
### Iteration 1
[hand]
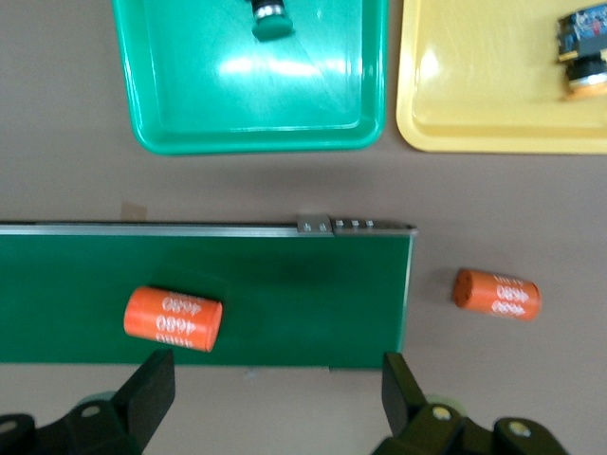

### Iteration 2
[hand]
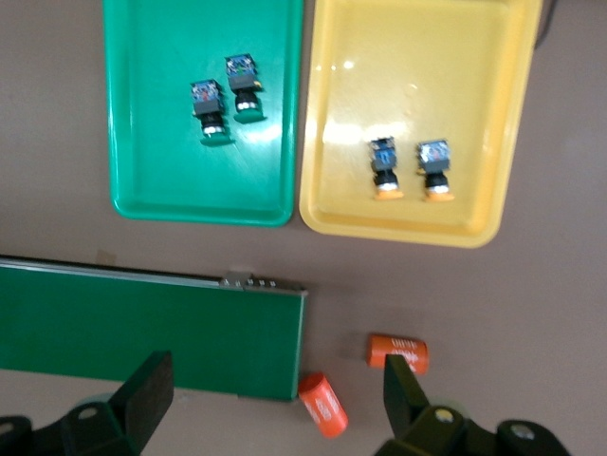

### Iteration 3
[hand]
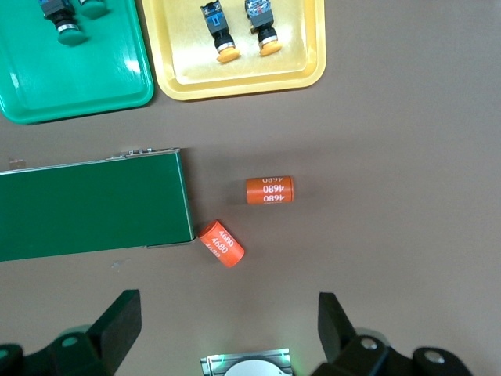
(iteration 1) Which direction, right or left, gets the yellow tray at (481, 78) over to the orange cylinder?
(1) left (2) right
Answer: 1
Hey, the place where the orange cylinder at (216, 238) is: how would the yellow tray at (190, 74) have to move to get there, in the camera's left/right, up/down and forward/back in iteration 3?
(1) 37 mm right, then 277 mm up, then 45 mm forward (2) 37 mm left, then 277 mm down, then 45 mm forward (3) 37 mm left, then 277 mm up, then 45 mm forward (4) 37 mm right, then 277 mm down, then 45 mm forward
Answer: 4
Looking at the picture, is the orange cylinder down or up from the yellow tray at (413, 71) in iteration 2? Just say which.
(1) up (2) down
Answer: 2
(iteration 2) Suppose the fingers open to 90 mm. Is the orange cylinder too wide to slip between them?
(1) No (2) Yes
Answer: 1
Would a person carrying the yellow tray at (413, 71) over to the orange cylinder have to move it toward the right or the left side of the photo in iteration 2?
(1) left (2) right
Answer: 1
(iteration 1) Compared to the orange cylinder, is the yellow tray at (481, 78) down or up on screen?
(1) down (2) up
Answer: 2
